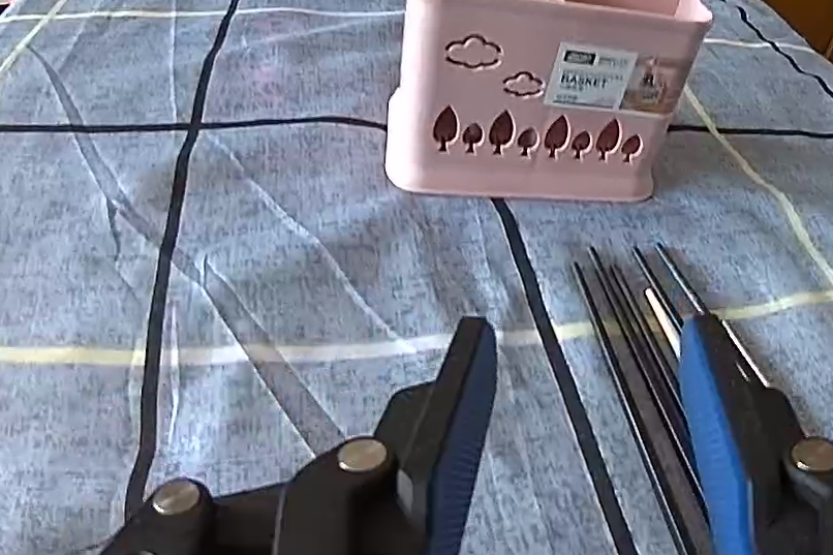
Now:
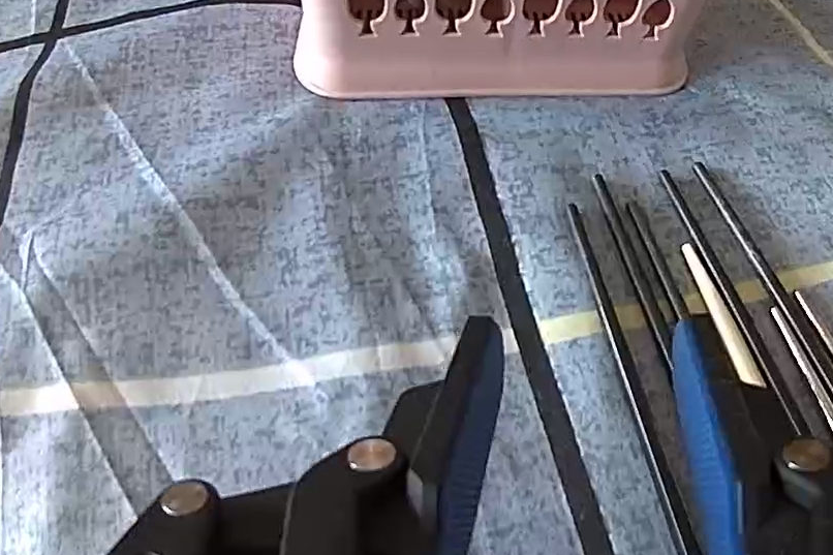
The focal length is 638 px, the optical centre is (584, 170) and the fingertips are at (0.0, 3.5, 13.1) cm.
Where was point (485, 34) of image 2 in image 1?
[519, 156]
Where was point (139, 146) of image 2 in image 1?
[282, 209]
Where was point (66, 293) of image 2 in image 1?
[238, 291]
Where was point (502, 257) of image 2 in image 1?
[531, 291]
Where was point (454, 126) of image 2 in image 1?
[498, 214]
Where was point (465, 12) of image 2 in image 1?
[507, 141]
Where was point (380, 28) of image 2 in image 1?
[452, 148]
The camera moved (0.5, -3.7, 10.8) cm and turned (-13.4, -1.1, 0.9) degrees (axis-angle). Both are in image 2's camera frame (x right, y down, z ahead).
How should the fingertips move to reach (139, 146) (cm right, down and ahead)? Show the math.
Match in image 1: (282, 209)
Lens distortion: too large to triangulate
Depth by eye ≈ 16.5 cm
Right of the camera ≈ -14.0 cm
Down from the camera ≈ -0.8 cm
From the fingertips = (right, down, depth) - fingertips = (-14.0, -0.8, 16.5) - (0.0, 3.5, 13.1) = (-14.0, -4.3, 3.4) cm
Between the fingers? no
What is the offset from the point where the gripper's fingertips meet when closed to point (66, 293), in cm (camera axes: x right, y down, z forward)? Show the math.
Match in image 1: (238, 291)
Lens distortion: too large to triangulate
Depth by eye ≈ 12.9 cm
Right of the camera ≈ -14.2 cm
Down from the camera ≈ 3.4 cm
From the fingertips = (right, down, depth) - fingertips = (-14.2, 3.4, 12.9) - (0.0, 3.5, 13.1) = (-14.2, -0.1, -0.2) cm
Between the fingers? no
